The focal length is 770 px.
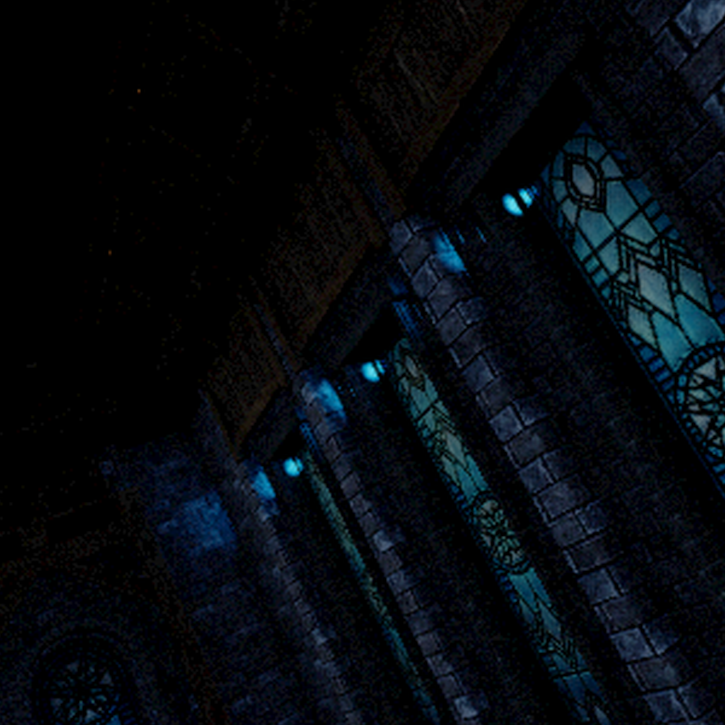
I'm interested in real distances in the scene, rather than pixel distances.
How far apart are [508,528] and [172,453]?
23.8ft

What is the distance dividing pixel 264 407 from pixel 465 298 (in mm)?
4528

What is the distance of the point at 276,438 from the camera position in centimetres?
1061

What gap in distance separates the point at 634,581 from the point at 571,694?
220cm

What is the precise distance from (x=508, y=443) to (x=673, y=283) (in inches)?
73.8

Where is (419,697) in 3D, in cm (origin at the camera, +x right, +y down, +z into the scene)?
(74, 441, 998)

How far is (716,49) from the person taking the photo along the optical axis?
14.0 feet

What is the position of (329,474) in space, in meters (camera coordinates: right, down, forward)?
(-0.42, 1.47, 9.82)

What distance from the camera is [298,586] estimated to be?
11076mm

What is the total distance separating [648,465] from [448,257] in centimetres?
242

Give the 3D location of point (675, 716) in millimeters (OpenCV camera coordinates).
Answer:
(2330, 2658, 5701)

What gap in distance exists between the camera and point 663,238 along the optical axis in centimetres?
539

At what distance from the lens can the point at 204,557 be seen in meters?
12.5

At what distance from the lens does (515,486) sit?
697 cm

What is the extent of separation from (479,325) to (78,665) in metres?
8.64

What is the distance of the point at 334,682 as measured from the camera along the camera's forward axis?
10866 millimetres

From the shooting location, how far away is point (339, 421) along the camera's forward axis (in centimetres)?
909

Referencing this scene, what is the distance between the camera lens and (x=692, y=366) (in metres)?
5.44
